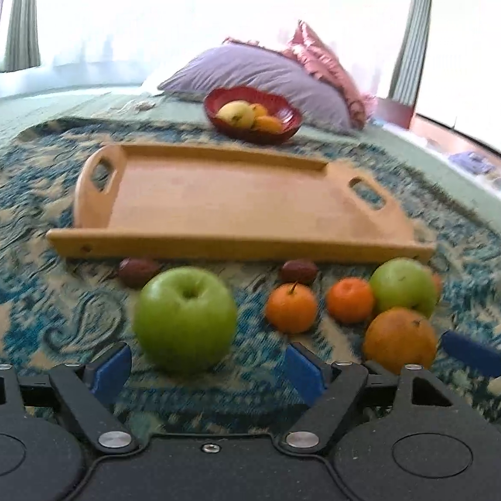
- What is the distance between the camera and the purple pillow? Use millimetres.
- Approximately 928 mm
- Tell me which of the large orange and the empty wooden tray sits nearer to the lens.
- The large orange
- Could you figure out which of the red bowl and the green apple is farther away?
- The red bowl
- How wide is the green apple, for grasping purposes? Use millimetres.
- Approximately 54 mm
